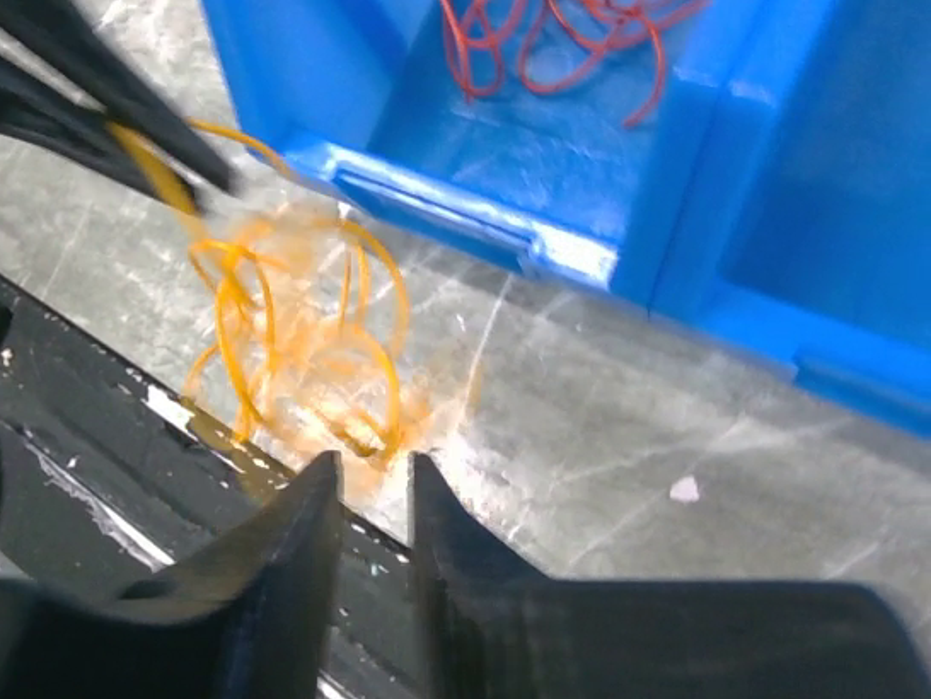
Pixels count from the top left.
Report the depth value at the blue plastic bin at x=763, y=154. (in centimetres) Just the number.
13.9

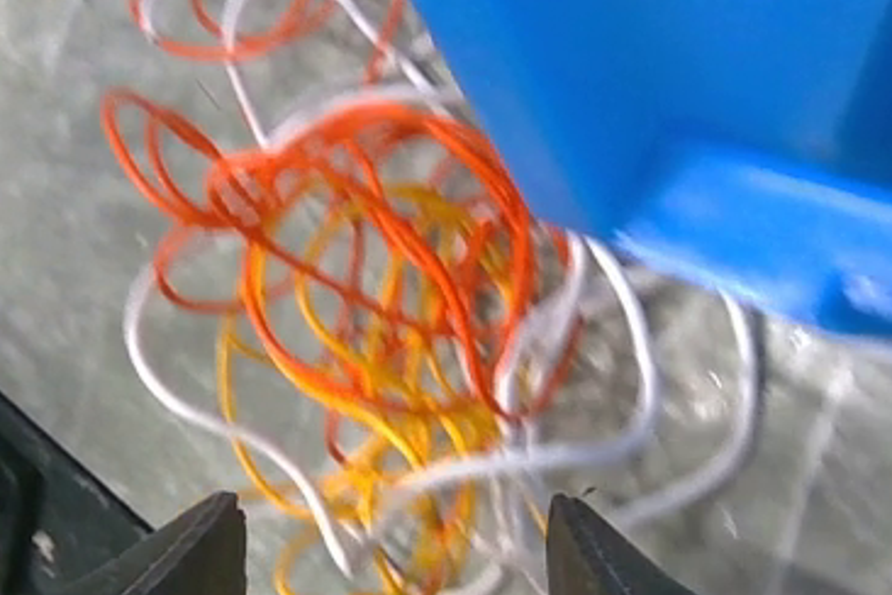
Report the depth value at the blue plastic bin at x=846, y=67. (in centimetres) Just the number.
14.1

